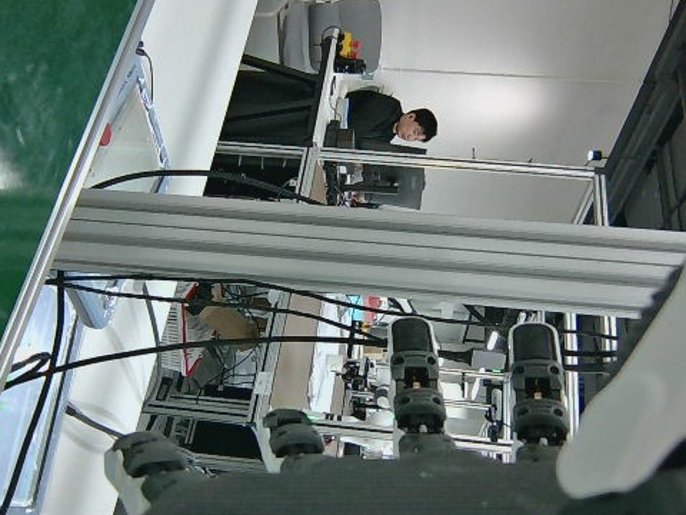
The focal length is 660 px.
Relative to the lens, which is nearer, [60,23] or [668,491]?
[668,491]

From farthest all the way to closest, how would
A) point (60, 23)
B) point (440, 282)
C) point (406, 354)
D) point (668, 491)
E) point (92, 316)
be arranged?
point (92, 316) > point (440, 282) > point (60, 23) > point (406, 354) > point (668, 491)

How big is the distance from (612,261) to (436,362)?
0.266 meters

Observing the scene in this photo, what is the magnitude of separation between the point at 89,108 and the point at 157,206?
0.144m

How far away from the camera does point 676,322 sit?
0.277 feet

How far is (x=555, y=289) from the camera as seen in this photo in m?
0.460

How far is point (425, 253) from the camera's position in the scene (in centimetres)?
47.5

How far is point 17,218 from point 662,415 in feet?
1.003

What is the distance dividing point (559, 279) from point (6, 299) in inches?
13.53

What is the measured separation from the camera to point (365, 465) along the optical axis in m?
0.109

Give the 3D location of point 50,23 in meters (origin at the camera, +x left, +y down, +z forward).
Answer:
(0.141, -0.113, 0.327)

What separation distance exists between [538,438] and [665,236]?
313 mm

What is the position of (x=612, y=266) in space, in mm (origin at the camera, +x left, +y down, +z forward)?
(-186, 6, 455)

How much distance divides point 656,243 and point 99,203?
0.414 metres

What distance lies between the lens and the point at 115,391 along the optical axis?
1036mm

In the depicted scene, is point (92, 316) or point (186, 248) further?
point (92, 316)

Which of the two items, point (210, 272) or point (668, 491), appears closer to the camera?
point (668, 491)

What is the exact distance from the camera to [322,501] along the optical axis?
96 millimetres

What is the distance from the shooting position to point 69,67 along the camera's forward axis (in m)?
0.350

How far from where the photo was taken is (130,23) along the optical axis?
421 millimetres

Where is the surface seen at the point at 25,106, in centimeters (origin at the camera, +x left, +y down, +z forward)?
(14.7, -7.0, 31.2)

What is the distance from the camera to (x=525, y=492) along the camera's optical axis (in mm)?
97

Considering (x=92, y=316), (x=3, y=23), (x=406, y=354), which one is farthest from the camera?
(x=92, y=316)
